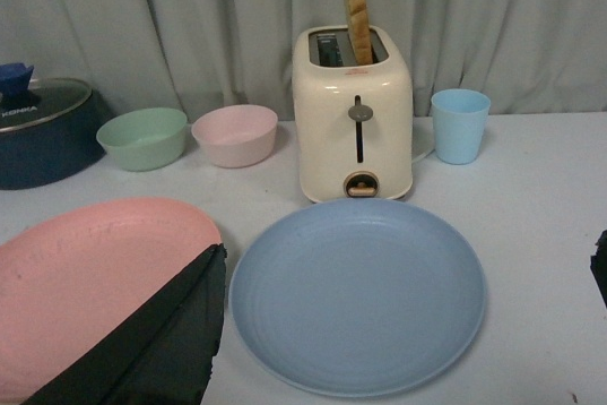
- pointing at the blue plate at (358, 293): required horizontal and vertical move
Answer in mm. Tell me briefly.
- 6 millimetres left and 256 millimetres down.
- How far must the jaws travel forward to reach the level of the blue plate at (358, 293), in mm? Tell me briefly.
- Something like 215 millimetres.
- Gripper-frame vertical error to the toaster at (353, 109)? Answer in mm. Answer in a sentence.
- Shift 120 millimetres down.
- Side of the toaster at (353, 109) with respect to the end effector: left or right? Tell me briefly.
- Left, judging by the image.
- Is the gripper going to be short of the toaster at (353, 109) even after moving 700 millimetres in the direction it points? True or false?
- false
